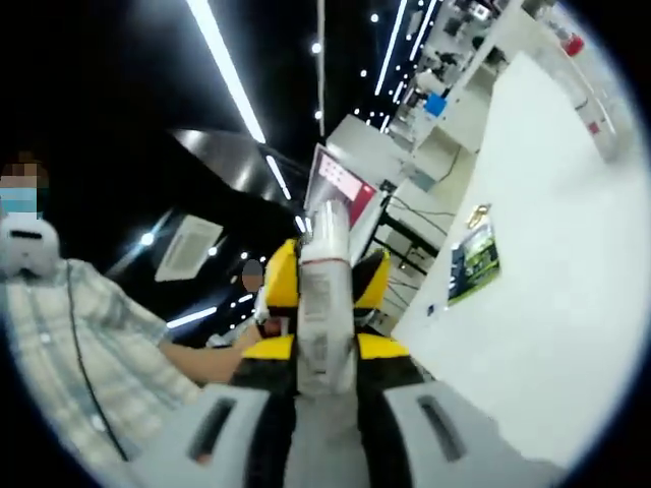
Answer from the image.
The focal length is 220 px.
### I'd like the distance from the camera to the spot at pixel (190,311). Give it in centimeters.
375.2 cm

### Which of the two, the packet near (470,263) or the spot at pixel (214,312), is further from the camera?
the spot at pixel (214,312)

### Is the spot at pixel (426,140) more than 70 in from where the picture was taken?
yep

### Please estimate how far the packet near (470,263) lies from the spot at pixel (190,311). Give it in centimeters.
489.6 cm

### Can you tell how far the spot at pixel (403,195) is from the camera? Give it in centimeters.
193.1 cm

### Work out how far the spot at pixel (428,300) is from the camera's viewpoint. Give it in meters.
0.381 m

